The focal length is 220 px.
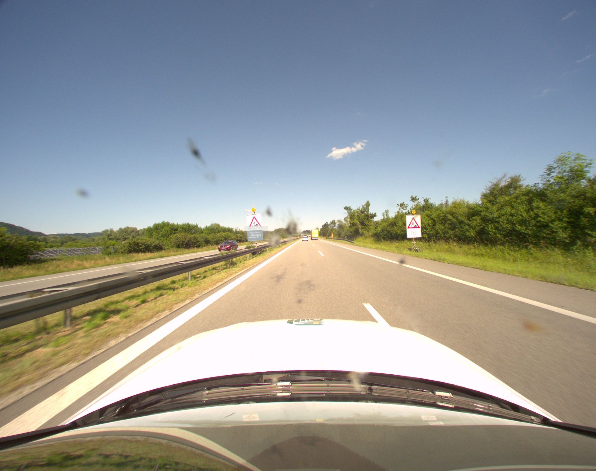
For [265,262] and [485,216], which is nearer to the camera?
[265,262]

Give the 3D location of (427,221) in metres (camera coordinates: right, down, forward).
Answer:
(12.76, -1.29, 22.64)

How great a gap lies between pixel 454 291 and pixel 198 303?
6.34 m

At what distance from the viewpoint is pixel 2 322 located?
277cm

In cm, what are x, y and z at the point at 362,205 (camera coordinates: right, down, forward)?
(1308, -609, 4804)

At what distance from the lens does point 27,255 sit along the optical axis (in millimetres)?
20892

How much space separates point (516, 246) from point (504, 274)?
6319 millimetres

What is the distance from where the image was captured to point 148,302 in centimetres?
514

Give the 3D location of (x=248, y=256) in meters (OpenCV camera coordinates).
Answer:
(-3.82, 1.54, 15.86)

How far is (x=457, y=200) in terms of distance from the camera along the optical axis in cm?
1987

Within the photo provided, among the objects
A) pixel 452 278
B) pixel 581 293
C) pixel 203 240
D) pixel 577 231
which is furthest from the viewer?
pixel 203 240

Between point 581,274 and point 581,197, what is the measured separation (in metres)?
4.92

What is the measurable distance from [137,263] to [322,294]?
18.0 metres

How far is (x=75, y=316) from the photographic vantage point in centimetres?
425

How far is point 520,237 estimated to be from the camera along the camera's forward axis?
1262 centimetres

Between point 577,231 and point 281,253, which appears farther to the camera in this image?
point 281,253

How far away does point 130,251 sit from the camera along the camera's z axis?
33.3 m

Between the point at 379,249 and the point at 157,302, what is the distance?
21338 millimetres

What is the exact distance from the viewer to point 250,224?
62.3 ft

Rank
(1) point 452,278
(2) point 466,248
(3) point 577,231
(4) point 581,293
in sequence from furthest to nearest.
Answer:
1. (2) point 466,248
2. (3) point 577,231
3. (1) point 452,278
4. (4) point 581,293

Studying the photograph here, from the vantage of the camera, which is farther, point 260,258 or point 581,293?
point 260,258

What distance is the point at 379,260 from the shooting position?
12843 mm

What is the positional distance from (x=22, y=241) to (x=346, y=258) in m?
28.7
